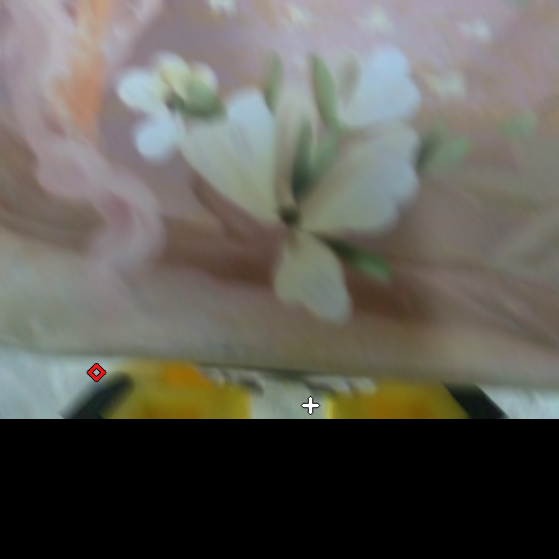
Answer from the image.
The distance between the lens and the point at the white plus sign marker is 113 mm.
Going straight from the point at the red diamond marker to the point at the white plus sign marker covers 73 mm.
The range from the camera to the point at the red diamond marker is 115 mm.
